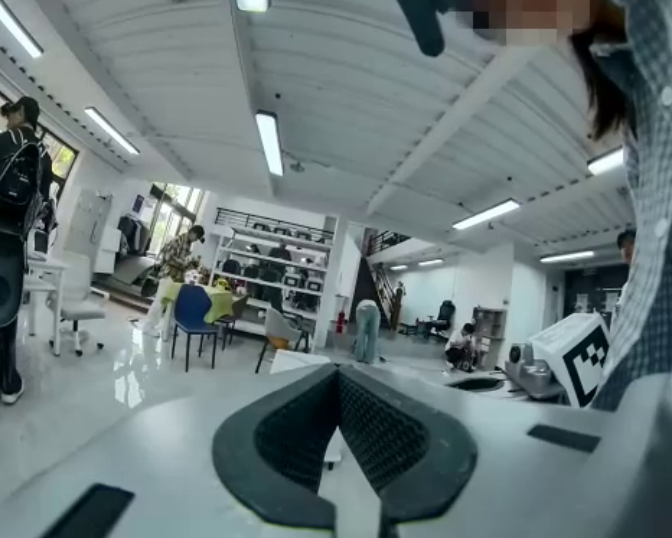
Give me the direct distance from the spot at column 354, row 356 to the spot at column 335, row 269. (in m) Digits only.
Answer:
1.66
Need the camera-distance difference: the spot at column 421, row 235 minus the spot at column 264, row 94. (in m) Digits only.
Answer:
2.76
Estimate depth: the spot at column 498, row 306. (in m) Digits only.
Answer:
4.14
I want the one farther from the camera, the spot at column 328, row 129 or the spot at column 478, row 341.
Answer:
spot at column 478, row 341
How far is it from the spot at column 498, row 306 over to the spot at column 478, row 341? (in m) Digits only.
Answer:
0.89
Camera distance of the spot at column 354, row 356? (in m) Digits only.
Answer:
3.68
